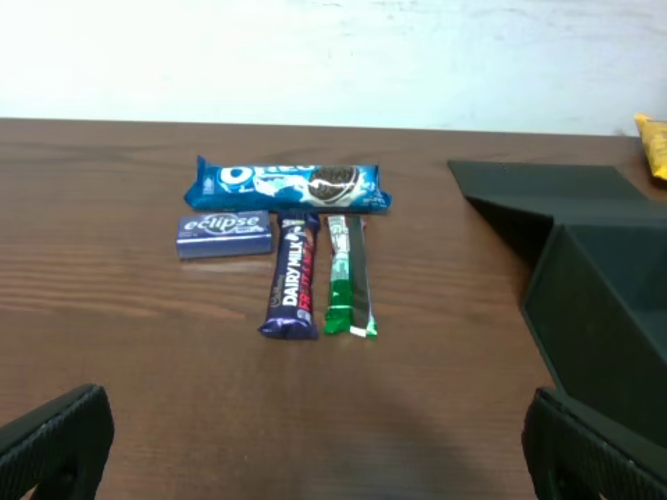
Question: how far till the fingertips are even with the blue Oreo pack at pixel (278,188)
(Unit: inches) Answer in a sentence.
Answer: The remaining forward travel before the fingers are even with the blue Oreo pack at pixel (278,188) is 12.7 inches.

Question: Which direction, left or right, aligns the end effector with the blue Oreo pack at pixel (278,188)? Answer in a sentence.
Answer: With the gripper as reference, the blue Oreo pack at pixel (278,188) sits to the left.

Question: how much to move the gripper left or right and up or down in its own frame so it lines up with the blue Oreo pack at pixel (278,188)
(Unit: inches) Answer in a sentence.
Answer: To line the gripper up with the blue Oreo pack at pixel (278,188) in its own frame, it should move 1.3 inches left and 2.2 inches down.

